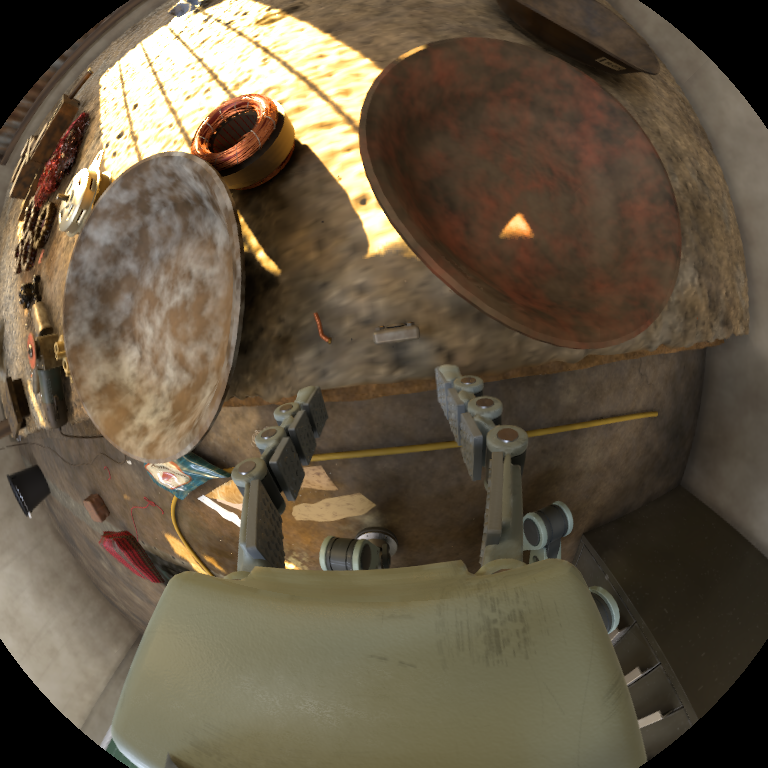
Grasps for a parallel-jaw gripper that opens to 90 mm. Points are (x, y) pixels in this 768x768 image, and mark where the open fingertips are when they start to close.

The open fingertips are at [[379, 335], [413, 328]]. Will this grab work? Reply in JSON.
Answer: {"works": false, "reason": "too_narrow"}

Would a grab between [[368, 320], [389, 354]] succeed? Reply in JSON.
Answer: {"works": true}

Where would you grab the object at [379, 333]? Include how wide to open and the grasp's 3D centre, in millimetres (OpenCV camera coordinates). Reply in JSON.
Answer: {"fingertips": [[393, 313], [398, 350]], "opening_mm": 37, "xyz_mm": [12, -50, 268]}

